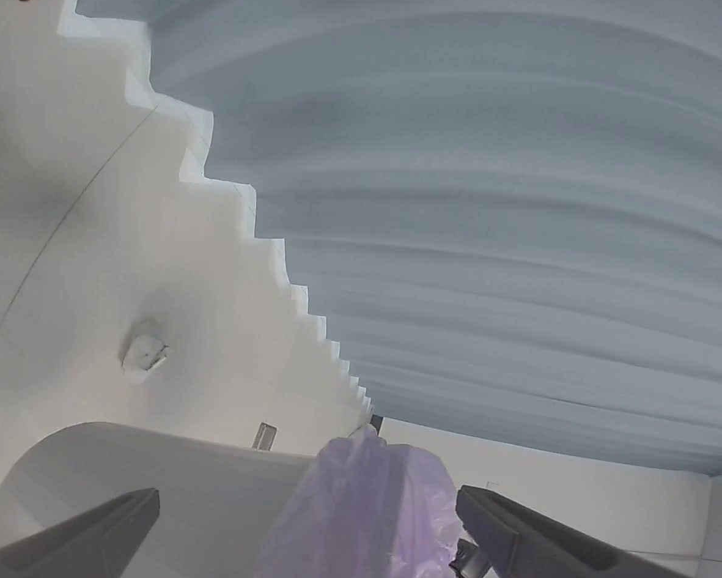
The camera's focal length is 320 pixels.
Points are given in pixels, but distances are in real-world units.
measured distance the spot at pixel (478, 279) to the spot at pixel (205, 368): 0.637 m
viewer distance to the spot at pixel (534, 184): 0.522 m
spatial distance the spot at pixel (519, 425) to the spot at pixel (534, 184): 1.416 m
